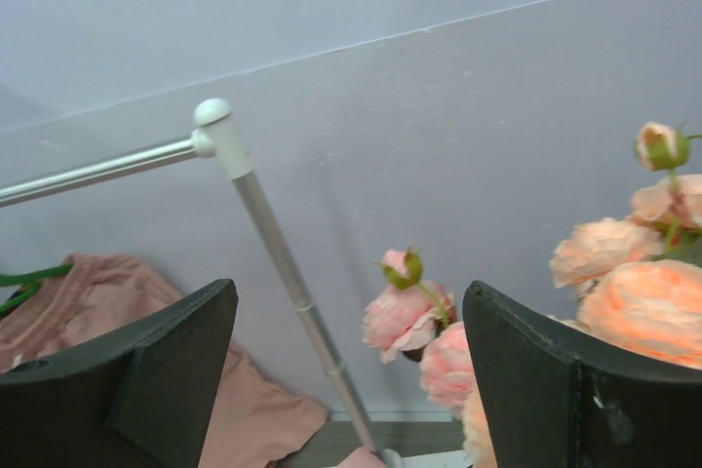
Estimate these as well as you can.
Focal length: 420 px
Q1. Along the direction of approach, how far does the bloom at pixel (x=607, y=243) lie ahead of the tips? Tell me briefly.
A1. About 0.092 m, forward only.

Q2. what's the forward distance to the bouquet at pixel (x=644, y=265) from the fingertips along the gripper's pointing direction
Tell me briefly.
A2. 0.059 m more.

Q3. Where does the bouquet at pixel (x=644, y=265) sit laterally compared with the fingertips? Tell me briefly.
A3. Roughly 0.169 m right for the bouquet at pixel (x=644, y=265).

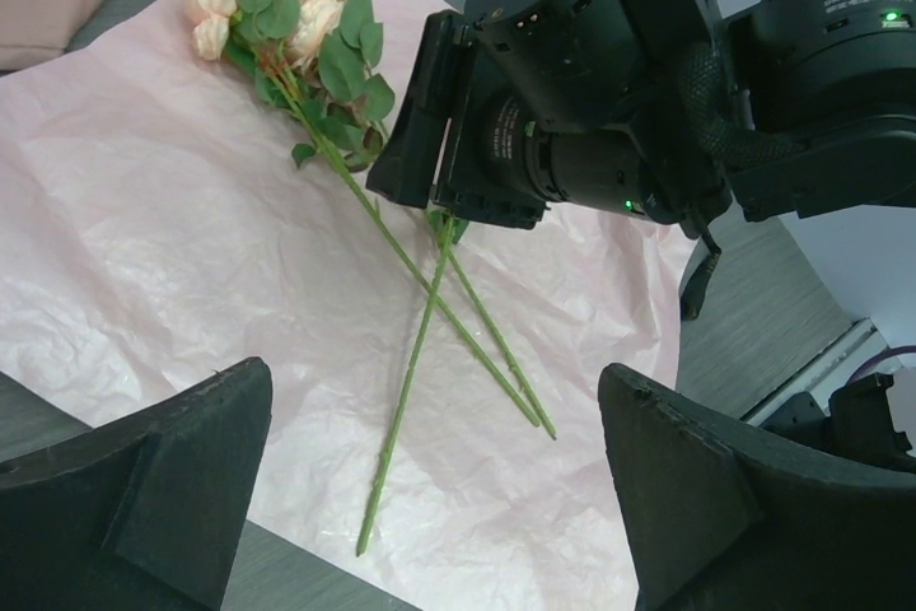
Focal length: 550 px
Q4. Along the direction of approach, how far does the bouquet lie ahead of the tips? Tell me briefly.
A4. About 0.353 m, forward only.

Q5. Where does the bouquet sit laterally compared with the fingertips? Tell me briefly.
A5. Roughly 0.108 m left for the bouquet.

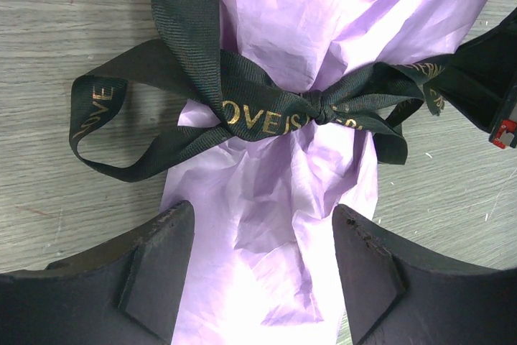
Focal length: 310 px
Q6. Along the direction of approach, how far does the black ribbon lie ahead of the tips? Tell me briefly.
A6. About 0.023 m, forward only.

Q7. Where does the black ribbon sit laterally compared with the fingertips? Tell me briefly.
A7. Roughly 0.029 m left for the black ribbon.

